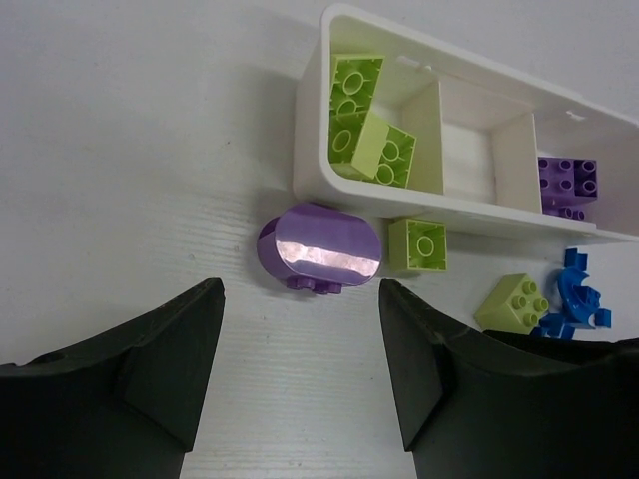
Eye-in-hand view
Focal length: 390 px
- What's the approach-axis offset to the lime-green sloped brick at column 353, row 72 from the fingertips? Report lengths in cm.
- Roughly 12 cm.
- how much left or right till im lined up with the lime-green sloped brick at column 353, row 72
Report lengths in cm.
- Maybe 2 cm to the right.
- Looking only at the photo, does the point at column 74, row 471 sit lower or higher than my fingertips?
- In the photo, the point at column 74, row 471 appears lower than the fingertips.
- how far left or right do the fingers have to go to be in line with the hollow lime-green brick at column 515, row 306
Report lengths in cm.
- Close to 14 cm to the right.
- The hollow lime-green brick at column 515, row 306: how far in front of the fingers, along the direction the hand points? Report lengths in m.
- About 0.06 m, forward only.
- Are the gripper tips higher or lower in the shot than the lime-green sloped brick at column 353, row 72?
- The gripper tips are lower in the shot.
